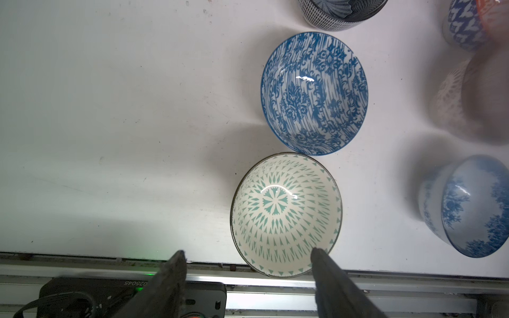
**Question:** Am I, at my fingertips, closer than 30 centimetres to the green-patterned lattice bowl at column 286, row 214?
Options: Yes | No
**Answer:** Yes

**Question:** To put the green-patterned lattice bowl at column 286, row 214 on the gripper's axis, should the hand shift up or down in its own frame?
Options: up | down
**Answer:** down

